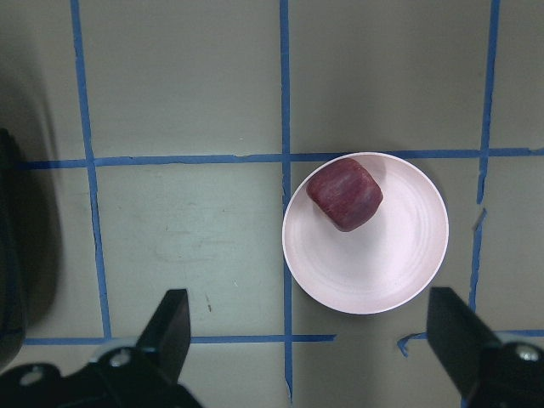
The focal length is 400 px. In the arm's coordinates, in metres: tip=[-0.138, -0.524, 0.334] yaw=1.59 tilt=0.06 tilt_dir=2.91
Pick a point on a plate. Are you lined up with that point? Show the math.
Plate: pixel (369, 269)
Where the gripper would land: (291, 195)
Gap right in the image ≈ 0.097 m
Gap up in the image ≈ -0.099 m
Image right, in the arm's axes = (cos(yaw), sin(yaw)) = (cos(1.59), sin(1.59)) = (-0.019, 1.000)
Image up, in the arm's axes = (-sin(yaw), cos(yaw)) = (-1.000, -0.019)
Move = gap right * image right + gap up * image up = 0.097 * (-0.019, 1.000) + (-0.099) * (-1.000, -0.019) = (0.097, 0.099) m
Target = tip + move = (-0.138, -0.524) + (0.097, 0.099) = (-0.041, -0.425) m
Length of the move = sqrt(0.097^2 + 0.099^2) = 0.139 m
Lined up (within 0.02 m)? 0.139 >= 0.02, so no
